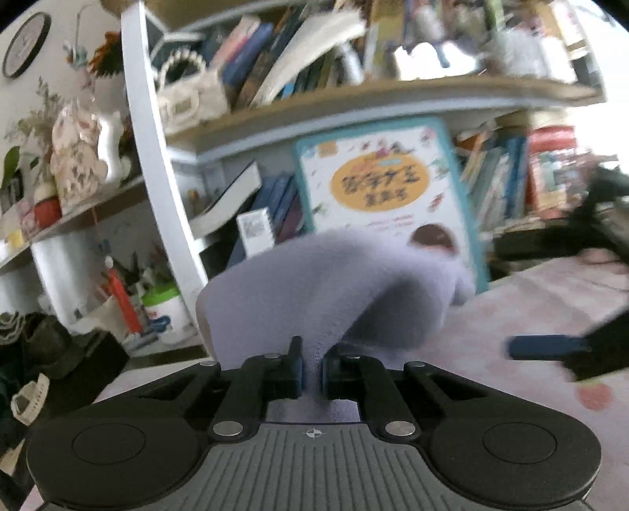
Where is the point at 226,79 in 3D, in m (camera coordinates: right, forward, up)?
(-0.138, 0.372, 0.301)

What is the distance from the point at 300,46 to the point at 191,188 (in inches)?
13.11

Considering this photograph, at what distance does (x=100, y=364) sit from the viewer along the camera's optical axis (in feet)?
1.24

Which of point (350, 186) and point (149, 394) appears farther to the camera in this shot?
point (350, 186)

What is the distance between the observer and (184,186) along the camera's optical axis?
0.48m

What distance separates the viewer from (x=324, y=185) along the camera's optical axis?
15.72 inches

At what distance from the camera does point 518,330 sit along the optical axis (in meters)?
0.27

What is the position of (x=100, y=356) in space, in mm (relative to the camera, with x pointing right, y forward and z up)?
(-364, 384, -143)

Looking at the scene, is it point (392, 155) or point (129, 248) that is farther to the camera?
point (129, 248)

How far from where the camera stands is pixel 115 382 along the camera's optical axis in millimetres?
374

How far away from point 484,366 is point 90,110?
2.169 feet

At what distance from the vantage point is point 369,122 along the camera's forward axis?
1.478 ft

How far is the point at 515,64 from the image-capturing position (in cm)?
30.4

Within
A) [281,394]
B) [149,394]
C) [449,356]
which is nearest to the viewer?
[149,394]

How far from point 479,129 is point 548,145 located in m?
0.17

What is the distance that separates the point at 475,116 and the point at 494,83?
20.1 centimetres

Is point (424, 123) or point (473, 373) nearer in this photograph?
point (473, 373)

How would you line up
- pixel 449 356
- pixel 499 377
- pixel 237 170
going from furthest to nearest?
pixel 237 170 → pixel 449 356 → pixel 499 377

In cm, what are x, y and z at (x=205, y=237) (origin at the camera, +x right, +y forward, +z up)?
(-16.8, 42.6, 5.2)

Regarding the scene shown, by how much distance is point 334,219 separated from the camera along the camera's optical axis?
1.299 ft

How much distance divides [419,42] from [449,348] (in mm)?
454

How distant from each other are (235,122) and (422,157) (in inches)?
10.54

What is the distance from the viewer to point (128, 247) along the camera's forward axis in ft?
2.13
